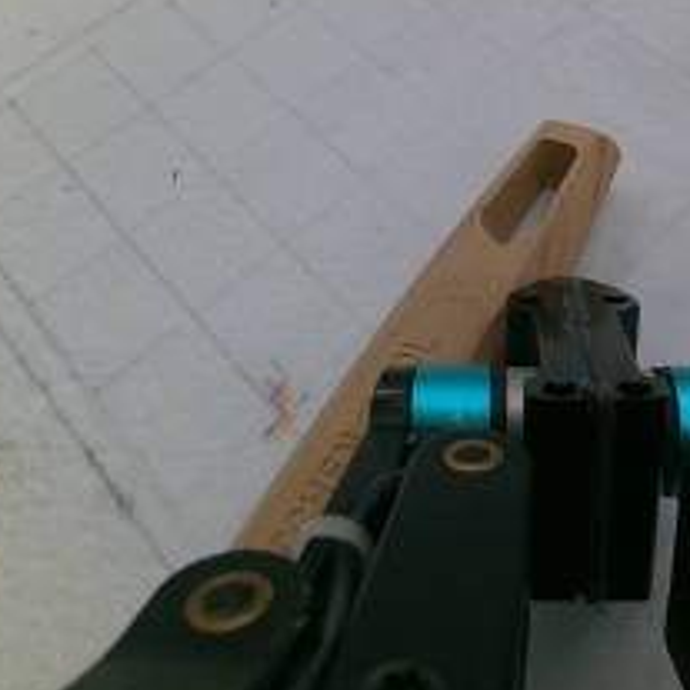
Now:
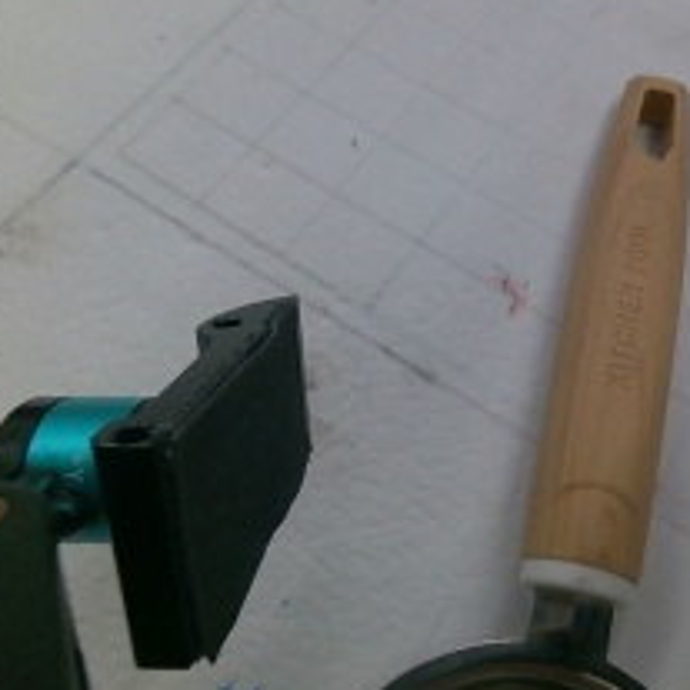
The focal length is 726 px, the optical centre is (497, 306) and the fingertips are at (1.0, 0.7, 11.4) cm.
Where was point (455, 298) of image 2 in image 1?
[204, 399]
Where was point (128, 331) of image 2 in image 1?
out of view
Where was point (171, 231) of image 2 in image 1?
out of view
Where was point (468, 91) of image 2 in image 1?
[339, 123]
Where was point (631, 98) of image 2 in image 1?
[523, 149]
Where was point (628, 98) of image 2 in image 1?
[522, 149]
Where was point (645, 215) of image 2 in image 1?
[433, 325]
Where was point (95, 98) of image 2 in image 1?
out of view
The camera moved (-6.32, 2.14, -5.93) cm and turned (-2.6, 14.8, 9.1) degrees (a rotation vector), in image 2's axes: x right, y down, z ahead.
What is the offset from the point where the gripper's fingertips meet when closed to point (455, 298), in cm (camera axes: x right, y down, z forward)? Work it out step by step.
Match in image 1: (204, 399)
Lens distortion: small
Without the rotation = (204, 399) rotated by (2.6, -14.8, -9.1) degrees = (-22, 445)
Parallax in x = -22 - 455 = -477 px
Pixels from centre = -22 - 497 = -519 px
Depth = (focal length * move right - pixels from centre * move ahead) / parallax = (726 * (-6.32) - (-519) * (-5.93)) / (-477) = (-4588.32 - 3077.67) / (-477) = -7665.99 / (-477) = 16.1 cm
Right of the camera = (x - centre x) * depth / focal length = (455 - 497) * 16.1 / 726 = -0.9 cm
Down from the camera = (y - centre y) * depth / focal length = (298 - 306) * 16.1 / 726 = -0.2 cm
From the fingertips = (right, down, depth) - fingertips = (-0.9, -0.2, 16.1) - (1.0, 0.7, 11.4) = (-1.9, -0.9, 4.7) cm
If I closed now, would that point be between the fingertips? no
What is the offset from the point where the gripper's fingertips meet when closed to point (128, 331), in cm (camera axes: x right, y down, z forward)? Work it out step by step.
Match in image 1: out of view, so can't triangulate
Depth ~ 15.0 cm
Right of the camera = (x - centre x) * depth / focal length = (128 - 497) * 15.0 / 726 = -7.6 cm
Down from the camera = (y - centre y) * depth / focal length = (331 - 306) * 15.0 / 726 = 0.5 cm
From the fingertips = (right, down, depth) - fingertips = (-7.6, 0.5, 15.0) - (1.0, 0.7, 11.4) = (-8.6, -0.2, 3.6) cm
If I closed now, would that point be between the fingertips? no
